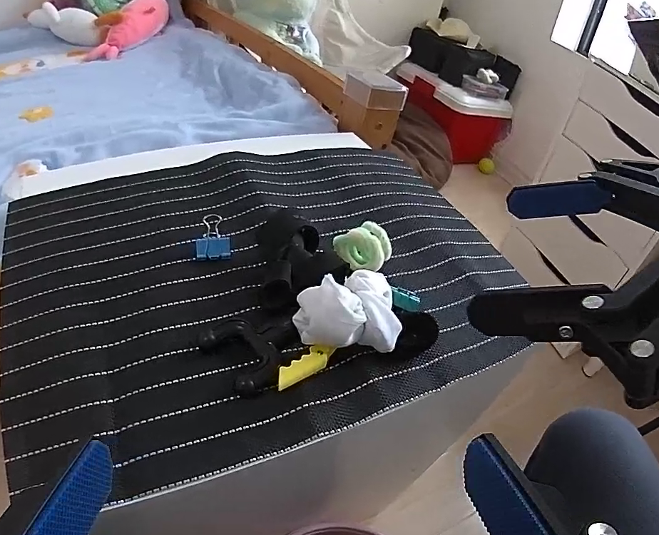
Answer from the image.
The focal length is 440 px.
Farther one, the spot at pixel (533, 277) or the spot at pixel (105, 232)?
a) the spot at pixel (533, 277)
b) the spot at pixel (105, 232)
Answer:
a
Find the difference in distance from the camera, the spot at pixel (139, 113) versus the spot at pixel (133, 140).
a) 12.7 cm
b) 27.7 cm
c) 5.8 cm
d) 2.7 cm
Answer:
a
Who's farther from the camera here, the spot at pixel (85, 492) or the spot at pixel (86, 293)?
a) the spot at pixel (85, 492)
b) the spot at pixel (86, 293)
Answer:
b
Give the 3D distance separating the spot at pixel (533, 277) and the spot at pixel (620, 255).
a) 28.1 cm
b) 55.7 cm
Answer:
a
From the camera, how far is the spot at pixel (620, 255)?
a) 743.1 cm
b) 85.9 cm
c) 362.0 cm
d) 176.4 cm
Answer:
b
